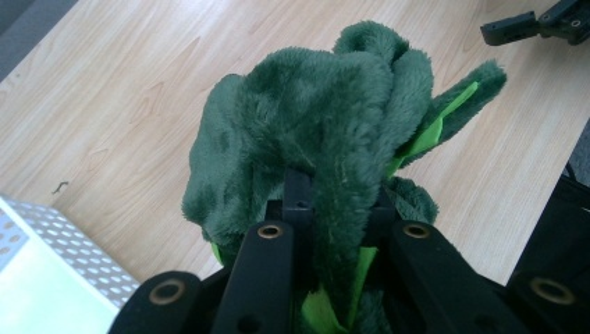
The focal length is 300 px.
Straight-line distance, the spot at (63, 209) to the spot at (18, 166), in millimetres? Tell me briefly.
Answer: About 84mm.
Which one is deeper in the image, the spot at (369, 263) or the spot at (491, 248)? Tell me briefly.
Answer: The spot at (491, 248).
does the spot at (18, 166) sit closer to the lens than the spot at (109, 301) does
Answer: no
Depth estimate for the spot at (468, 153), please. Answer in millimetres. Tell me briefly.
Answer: The depth is 296mm.
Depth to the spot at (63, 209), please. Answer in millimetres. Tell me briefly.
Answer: The spot at (63, 209) sits about 325mm away.
